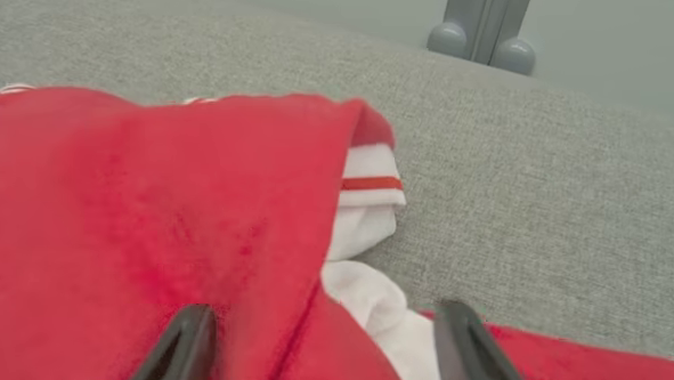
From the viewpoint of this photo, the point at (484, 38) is 60.0 cm away.
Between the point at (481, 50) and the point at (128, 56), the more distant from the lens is the point at (481, 50).
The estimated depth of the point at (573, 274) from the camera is 20.1 cm.
